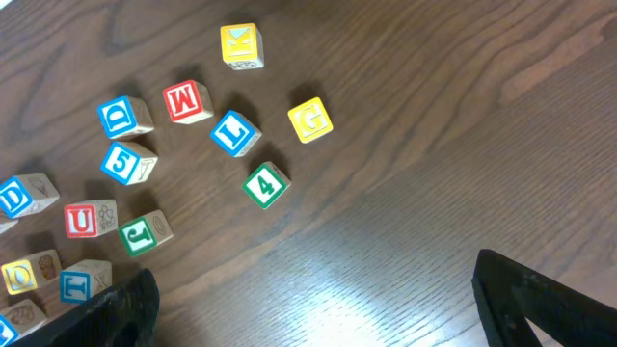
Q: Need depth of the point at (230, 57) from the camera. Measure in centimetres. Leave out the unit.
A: 26.4
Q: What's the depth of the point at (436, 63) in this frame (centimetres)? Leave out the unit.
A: 28.2
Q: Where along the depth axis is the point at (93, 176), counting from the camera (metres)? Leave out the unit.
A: 0.312
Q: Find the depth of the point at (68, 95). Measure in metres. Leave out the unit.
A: 0.307
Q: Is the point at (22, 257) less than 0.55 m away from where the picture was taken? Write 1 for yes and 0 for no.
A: 1
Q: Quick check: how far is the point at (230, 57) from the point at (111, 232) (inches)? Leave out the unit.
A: 8.4
